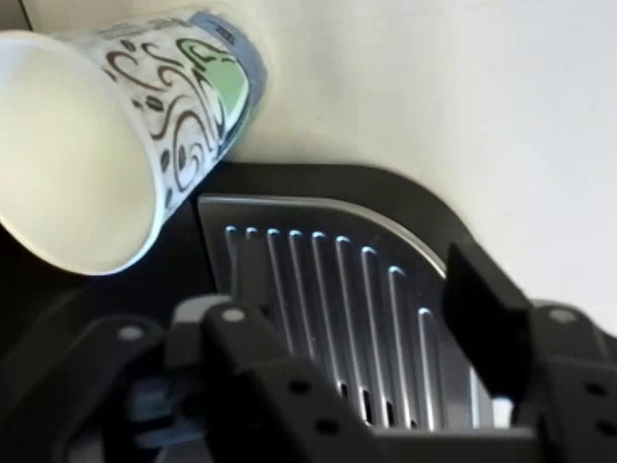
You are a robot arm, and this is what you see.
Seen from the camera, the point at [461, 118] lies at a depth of 0.28 m.
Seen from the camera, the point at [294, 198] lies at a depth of 0.28 m.
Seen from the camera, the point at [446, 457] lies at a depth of 0.09 m.
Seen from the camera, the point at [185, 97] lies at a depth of 0.22 m.
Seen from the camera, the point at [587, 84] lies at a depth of 0.25 m.
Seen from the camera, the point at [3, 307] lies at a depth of 0.23 m.
